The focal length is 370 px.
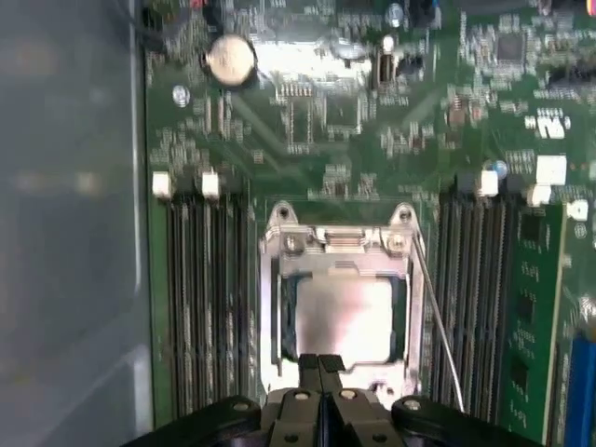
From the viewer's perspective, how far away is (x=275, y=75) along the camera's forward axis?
0.545 ft

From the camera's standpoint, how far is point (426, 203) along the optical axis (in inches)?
6.72

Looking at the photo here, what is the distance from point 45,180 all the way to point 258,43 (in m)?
0.106

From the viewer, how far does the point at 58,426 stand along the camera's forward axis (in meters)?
0.115

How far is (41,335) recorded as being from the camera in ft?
0.349

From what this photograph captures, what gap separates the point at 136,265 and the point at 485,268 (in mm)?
161

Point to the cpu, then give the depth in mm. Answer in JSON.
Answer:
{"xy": [345, 318], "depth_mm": 168}

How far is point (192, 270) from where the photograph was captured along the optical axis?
0.173 metres

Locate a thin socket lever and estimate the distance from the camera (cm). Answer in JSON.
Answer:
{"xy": [435, 312], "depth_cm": 17.4}

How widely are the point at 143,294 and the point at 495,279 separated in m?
0.165

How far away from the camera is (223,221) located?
0.170m

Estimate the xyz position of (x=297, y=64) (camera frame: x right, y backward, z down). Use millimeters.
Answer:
(0, -165, -74)

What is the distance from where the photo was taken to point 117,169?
0.149 metres

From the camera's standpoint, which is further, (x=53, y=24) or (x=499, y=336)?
(x=499, y=336)

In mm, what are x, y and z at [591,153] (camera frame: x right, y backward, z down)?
(136, -168, -35)

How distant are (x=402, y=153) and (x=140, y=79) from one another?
0.405ft

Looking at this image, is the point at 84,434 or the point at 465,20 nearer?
the point at 84,434

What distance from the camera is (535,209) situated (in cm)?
15.3
